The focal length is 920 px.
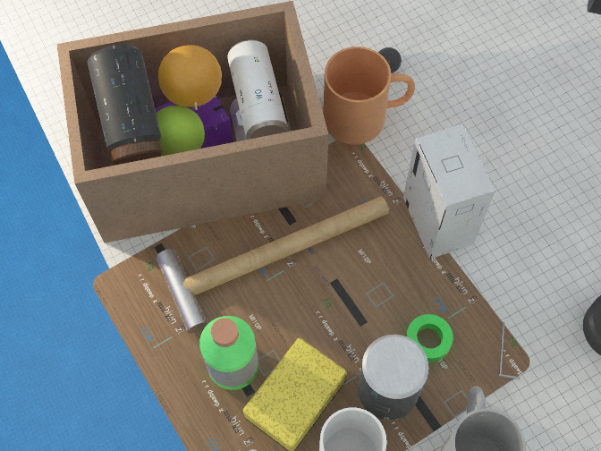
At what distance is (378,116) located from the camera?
4.005 ft

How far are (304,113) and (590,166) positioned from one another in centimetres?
40.4

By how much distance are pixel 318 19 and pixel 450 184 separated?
0.419 metres

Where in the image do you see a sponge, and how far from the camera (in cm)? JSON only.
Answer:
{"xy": [295, 395], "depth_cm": 108.0}

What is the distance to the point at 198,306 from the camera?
1.146 metres

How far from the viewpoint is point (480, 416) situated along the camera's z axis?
3.336 ft

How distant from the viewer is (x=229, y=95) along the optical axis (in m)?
1.292

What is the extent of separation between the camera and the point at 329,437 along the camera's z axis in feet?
3.579

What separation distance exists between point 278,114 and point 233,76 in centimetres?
8.9

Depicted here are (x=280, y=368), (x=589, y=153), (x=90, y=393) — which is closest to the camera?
(x=280, y=368)

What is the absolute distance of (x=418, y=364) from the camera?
101.9 cm

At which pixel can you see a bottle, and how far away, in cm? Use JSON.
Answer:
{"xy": [230, 352], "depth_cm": 102.5}

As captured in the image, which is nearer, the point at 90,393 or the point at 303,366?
the point at 303,366

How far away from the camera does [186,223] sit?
1204 millimetres

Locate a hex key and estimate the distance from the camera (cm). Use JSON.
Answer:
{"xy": [501, 356], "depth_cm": 113.2}

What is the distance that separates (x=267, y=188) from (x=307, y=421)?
297 mm

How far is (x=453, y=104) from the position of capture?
50.82 inches

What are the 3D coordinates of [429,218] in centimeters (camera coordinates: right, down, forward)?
(15.9, -0.8, 113.1)

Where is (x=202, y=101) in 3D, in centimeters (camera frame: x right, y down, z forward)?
(-12.0, -15.2, 112.3)

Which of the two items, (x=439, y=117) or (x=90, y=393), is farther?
(x=90, y=393)
